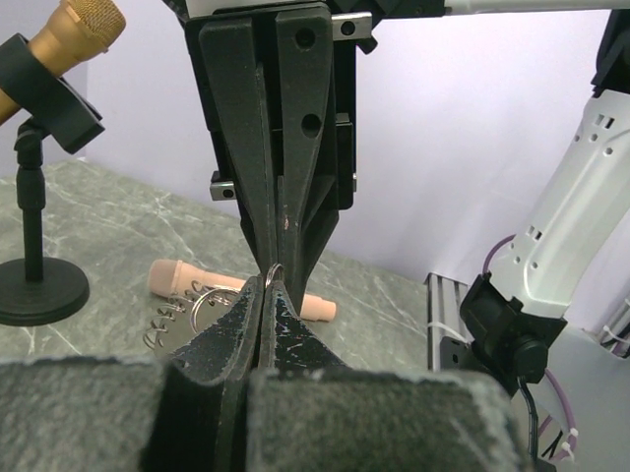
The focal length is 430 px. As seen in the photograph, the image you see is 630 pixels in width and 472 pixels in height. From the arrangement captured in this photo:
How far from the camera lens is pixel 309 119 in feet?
0.56

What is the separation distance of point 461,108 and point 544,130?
122 mm

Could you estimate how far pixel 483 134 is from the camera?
0.66 m

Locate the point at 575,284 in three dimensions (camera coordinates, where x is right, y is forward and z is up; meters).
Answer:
(0.237, 0.402, -0.045)

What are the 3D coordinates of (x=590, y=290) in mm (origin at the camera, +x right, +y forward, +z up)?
(445, 717, -89)

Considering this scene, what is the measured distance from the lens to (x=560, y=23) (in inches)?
22.99

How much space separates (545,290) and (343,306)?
0.27 meters

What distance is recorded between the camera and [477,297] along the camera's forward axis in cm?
44.9

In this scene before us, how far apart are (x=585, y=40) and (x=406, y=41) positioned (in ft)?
0.76

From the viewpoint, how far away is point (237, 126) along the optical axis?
170 millimetres

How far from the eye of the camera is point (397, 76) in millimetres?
650

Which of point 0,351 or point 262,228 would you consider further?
point 0,351

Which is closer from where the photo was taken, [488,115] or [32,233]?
[32,233]

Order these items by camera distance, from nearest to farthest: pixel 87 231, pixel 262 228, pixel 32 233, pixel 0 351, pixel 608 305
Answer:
1. pixel 262 228
2. pixel 0 351
3. pixel 32 233
4. pixel 87 231
5. pixel 608 305

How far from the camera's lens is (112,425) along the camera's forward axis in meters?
0.03

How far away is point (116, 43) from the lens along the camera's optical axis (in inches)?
28.43

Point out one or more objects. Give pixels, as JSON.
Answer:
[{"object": "keyring", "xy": [274, 270]}]

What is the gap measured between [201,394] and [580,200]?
0.41 meters
